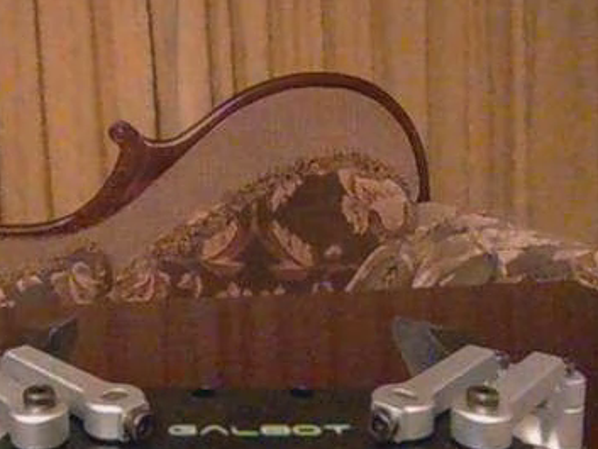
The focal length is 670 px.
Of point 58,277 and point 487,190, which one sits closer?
point 58,277

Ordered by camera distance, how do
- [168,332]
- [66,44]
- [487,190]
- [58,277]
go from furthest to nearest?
[487,190] > [66,44] > [58,277] > [168,332]

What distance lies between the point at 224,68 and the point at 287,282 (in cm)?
101.5

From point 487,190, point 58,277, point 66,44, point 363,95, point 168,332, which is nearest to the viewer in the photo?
point 168,332

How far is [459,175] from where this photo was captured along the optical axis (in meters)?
2.473

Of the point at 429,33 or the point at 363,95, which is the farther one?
the point at 429,33

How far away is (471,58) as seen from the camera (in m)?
2.391

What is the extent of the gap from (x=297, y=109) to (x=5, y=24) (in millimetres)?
1101

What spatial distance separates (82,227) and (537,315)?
1.387 metres

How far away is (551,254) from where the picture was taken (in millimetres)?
1153

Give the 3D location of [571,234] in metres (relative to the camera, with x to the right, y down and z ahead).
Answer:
(0.964, 0.031, 2.534)

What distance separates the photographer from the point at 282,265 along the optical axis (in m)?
1.503

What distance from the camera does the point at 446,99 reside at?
2400 millimetres

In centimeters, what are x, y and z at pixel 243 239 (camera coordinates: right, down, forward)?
(-12.9, 3.4, 150.8)

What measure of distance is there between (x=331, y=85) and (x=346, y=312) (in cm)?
129.9

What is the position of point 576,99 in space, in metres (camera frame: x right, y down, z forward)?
(0.975, -0.450, 2.476)

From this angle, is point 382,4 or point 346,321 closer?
point 346,321

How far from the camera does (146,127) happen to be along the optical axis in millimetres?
2196

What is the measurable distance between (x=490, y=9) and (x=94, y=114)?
142.8 cm

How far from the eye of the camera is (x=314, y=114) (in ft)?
5.734

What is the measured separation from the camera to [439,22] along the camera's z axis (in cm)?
235.1

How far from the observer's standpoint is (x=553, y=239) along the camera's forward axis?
1.244 meters

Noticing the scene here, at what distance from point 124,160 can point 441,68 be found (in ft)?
3.982
